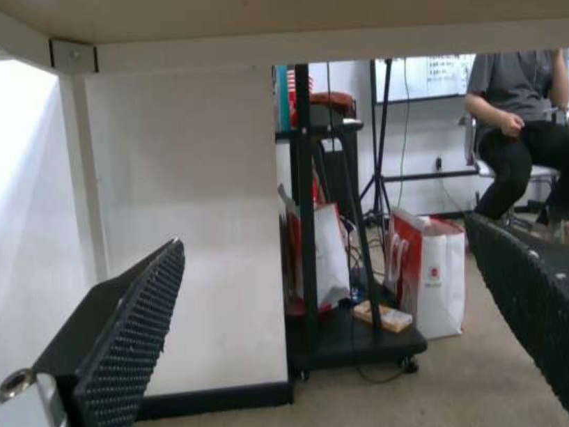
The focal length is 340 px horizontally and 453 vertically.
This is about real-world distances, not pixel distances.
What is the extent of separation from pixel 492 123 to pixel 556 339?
6.999 ft

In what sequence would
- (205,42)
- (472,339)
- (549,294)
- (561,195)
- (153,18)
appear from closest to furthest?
(549,294) < (153,18) < (205,42) < (472,339) < (561,195)

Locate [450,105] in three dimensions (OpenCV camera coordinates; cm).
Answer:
(144.2, -70.0, 287.0)

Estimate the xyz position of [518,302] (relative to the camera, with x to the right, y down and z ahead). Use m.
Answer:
(0.063, 0.018, 0.088)

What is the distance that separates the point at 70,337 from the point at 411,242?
120.5 centimetres

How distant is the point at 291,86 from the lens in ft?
3.317

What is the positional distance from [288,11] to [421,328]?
907 millimetres

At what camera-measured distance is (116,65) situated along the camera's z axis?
703 millimetres

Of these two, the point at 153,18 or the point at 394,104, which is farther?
the point at 394,104

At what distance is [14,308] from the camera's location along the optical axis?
0.866 m

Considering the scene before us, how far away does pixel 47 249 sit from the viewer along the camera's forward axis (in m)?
0.854

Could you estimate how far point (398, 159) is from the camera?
2934 mm

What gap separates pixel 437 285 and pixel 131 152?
97.6cm

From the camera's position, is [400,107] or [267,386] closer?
[267,386]

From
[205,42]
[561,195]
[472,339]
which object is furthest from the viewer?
[561,195]

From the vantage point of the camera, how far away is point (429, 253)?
1.102 meters

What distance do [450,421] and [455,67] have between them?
235.0 cm

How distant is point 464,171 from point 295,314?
2.110 metres

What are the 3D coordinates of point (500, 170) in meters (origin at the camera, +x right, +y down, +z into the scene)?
(1.140, -0.170, 1.741)

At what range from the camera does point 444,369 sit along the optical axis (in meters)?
0.995

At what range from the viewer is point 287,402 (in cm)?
91.6

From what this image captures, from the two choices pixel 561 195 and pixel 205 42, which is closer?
pixel 205 42

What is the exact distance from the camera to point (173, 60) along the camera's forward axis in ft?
2.316
